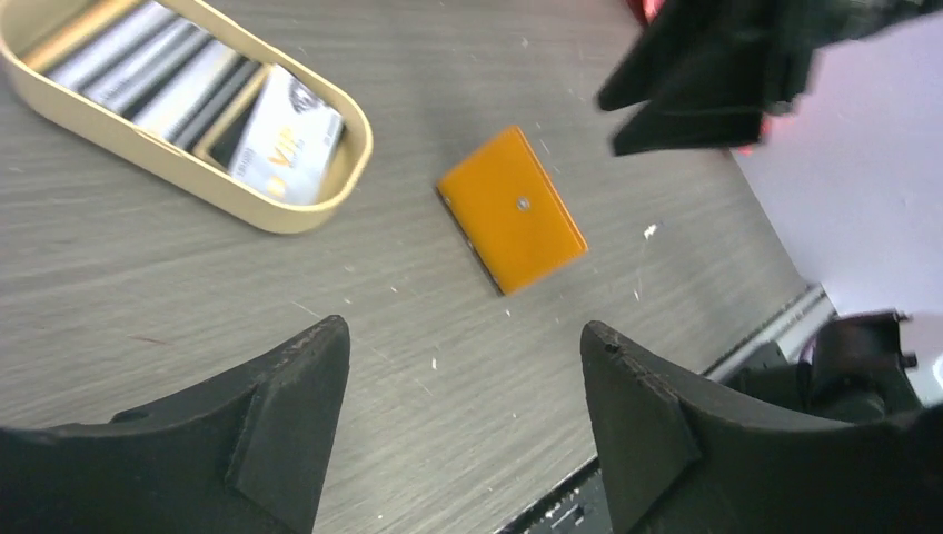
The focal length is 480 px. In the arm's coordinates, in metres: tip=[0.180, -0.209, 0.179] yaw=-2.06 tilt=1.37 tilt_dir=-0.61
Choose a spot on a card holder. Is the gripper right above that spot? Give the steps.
Card holder: pixel (515, 208)
Going straight down, the gripper lands at: (324, 411)
Gap right in the picture ~ 0.105 m
Gap up in the picture ~ 0.144 m
Picture right, in the arm's axes = (cos(yaw), sin(yaw)) = (cos(-2.06), sin(-2.06)) = (-0.470, -0.883)
Picture up, in the arm's axes = (-sin(yaw), cos(yaw)) = (0.883, -0.470)
Move = gap right * picture right + gap up * picture up = 0.105 * (-0.470, -0.883) + 0.144 * (0.883, -0.470) = (0.078, -0.160) m
Goal = tip + move = (0.180, -0.209) + (0.078, -0.160) = (0.258, -0.369) m
Distance to move = sqrt(0.078**2 + (-0.160)**2) = 0.178 m
Lined up (within 0.02 m)? 0.178 >= 0.02, so no
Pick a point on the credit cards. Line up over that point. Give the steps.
Credit cards: pixel (278, 150)
Going straight down, the gripper lands at: (324, 411)
Gap right in the picture ~ -0.056 m
Gap up in the picture ~ 0.137 m
Picture right, in the arm's axes = (cos(yaw), sin(yaw)) = (cos(-2.06), sin(-2.06)) = (-0.470, -0.883)
Picture up, in the arm's axes = (-sin(yaw), cos(yaw)) = (0.883, -0.470)
Move = gap right * picture right + gap up * picture up = -0.056 * (-0.470, -0.883) + 0.137 * (0.883, -0.470) = (0.147, -0.015) m
Goal = tip + move = (0.180, -0.209) + (0.147, -0.015) = (0.327, -0.224) m
Distance to move = sqrt(0.147**2 + (-0.015)**2) = 0.148 m
Already lined up (within 0.02 m)? 0.148 >= 0.02, so no
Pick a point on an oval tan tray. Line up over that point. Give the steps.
Oval tan tray: pixel (285, 216)
Going straight down, the gripper lands at: (324, 411)
Gap right in the picture ~ -0.044 m
Gap up in the picture ~ 0.100 m
Picture right, in the arm's axes = (cos(yaw), sin(yaw)) = (cos(-2.06), sin(-2.06)) = (-0.470, -0.883)
Picture up, in the arm's axes = (-sin(yaw), cos(yaw)) = (0.883, -0.470)
Move = gap right * picture right + gap up * picture up = -0.044 * (-0.470, -0.883) + 0.100 * (0.883, -0.470) = (0.109, -0.008) m
Goal = tip + move = (0.180, -0.209) + (0.109, -0.008) = (0.289, -0.217) m
Distance to move = sqrt(0.109**2 + (-0.008)**2) = 0.109 m
Already lined up (within 0.02 m)? 0.109 >= 0.02, so no
